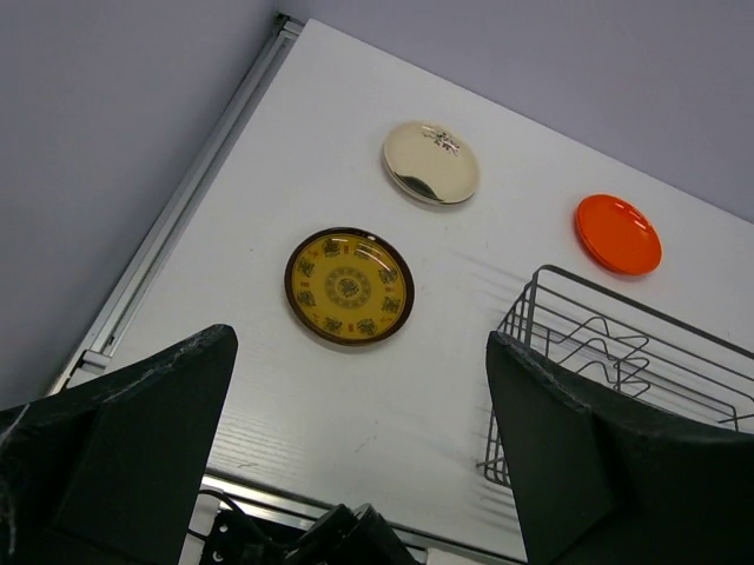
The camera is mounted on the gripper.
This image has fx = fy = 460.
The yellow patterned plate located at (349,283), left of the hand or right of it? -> left
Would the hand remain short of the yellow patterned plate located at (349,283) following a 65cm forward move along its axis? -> Nope
